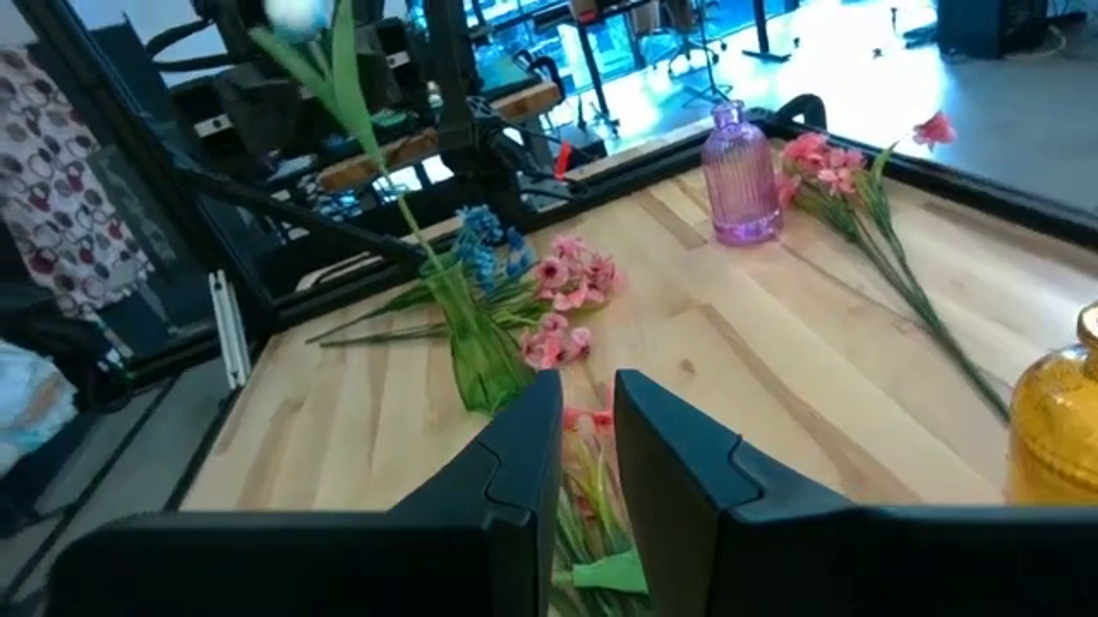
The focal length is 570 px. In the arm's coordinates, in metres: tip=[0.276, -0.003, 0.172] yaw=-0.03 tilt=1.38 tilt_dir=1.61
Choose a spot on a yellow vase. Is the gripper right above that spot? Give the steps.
Yellow vase: pixel (1054, 408)
Where the gripper would land: below the image
Gap right in the image ≈ 0.136 m
Gap up in the image ≈ 0.067 m
Image right, in the arm's axes = (cos(yaw), sin(yaw)) = (cos(-0.03), sin(-0.03)) = (1.000, -0.030)
Image up, in the arm's axes = (-sin(yaw), cos(yaw)) = (0.030, 1.000)
Move = gap right × image right + gap up × image up = 0.136 × (1.000, -0.030) + 0.067 × (0.030, 1.000) = (0.138, 0.063) m
Goal = tip + move = (0.276, -0.003) + (0.138, 0.063) = (0.414, 0.060) m
Distance to move = √(0.138² + 0.063²) = 0.152 m
Lined up (within 0.02 m)? 0.152 ≥ 0.02, so no
